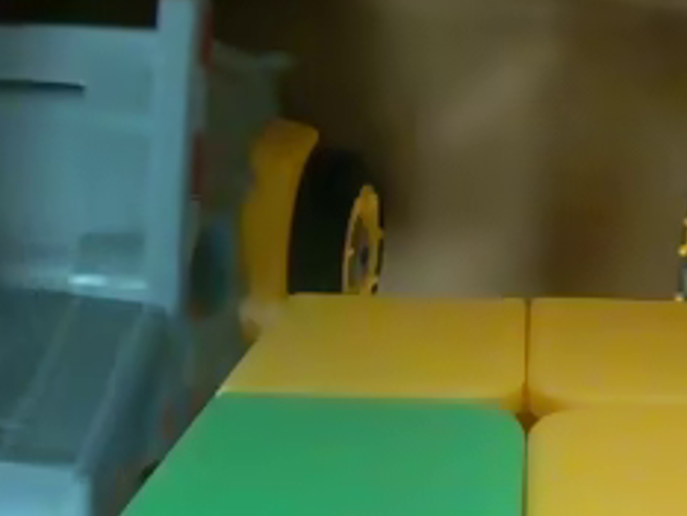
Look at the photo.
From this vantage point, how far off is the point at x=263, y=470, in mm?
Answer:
75 mm.
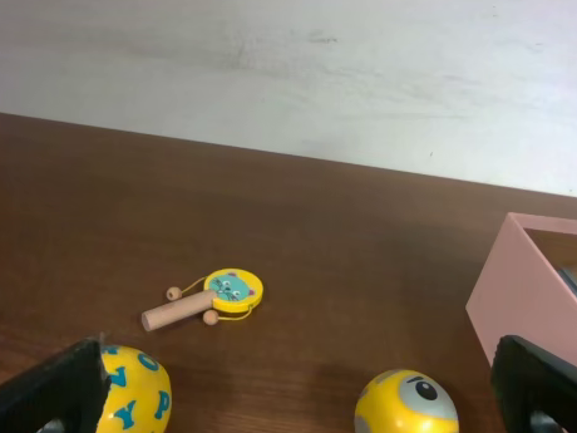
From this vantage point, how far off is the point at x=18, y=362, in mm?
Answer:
280 mm.
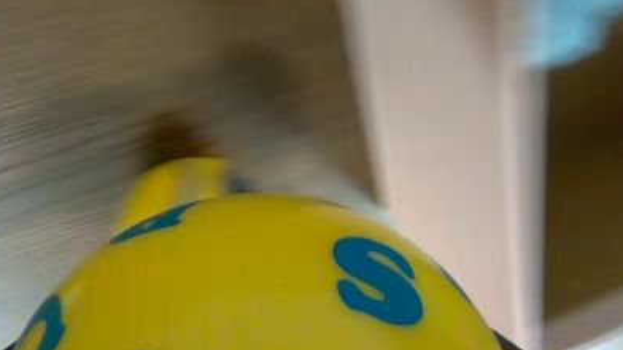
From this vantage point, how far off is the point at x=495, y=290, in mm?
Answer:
177 mm.
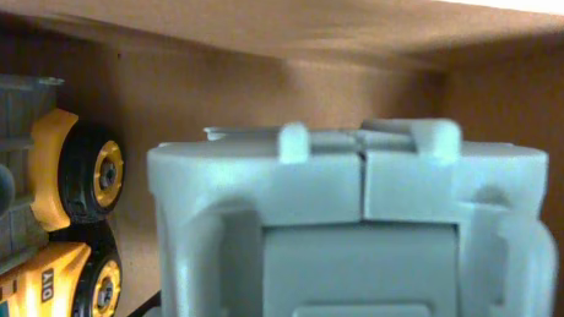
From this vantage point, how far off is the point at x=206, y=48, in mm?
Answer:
134 mm.
